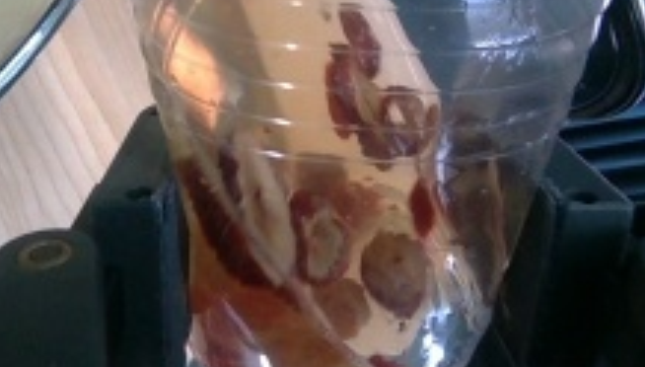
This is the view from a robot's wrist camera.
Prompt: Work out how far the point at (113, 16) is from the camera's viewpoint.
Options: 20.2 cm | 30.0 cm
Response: 30.0 cm

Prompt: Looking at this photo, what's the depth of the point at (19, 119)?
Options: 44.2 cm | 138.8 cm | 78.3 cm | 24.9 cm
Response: 24.9 cm

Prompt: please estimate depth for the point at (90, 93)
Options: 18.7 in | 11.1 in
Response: 11.1 in

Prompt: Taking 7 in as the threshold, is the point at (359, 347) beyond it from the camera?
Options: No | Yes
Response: No

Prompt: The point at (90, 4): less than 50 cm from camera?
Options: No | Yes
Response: Yes

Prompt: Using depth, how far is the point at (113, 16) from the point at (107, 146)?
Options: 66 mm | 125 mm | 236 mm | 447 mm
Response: 66 mm

